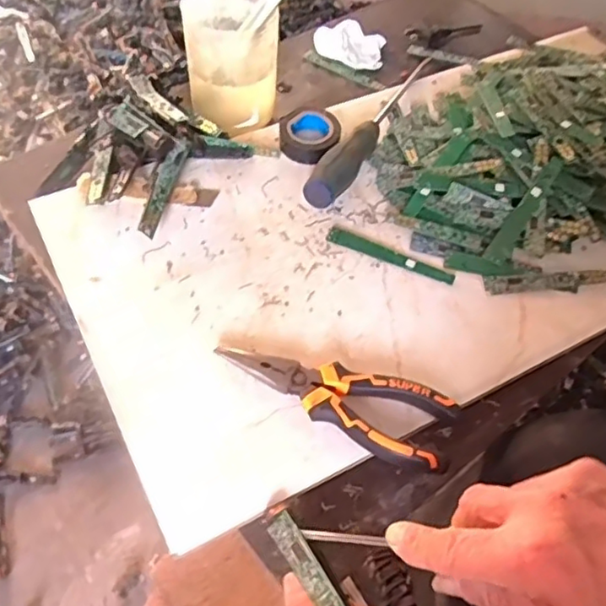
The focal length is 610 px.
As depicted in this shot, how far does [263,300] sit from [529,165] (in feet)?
0.765

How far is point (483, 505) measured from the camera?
0.295m

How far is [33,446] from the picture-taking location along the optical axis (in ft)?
2.624

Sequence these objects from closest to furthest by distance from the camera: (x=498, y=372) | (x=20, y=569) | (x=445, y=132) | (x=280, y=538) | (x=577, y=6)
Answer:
(x=280, y=538)
(x=498, y=372)
(x=445, y=132)
(x=20, y=569)
(x=577, y=6)

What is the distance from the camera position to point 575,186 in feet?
1.548

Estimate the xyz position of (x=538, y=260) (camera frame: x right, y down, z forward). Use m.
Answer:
(0.178, -0.032, 0.461)

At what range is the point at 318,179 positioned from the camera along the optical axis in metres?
0.458

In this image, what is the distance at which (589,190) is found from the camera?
18.38 inches

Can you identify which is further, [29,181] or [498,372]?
[29,181]

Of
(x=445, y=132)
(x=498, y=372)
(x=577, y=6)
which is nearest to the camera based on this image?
(x=498, y=372)

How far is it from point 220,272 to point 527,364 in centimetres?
22.3

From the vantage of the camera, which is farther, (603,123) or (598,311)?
(603,123)

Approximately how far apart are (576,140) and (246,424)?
337 mm

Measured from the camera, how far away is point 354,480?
377 millimetres

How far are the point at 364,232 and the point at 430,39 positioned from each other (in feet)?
0.855

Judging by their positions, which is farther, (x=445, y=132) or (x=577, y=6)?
(x=577, y=6)

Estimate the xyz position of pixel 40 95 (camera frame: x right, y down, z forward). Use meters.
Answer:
(-0.480, -0.378, 1.118)

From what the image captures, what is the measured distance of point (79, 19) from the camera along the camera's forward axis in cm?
121.8

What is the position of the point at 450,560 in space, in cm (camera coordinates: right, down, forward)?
(6.7, 11.7, 27.9)

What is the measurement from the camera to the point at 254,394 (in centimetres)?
39.0

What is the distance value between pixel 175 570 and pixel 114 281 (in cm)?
36.7

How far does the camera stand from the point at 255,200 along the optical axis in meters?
0.482

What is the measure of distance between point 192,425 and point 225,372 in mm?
41
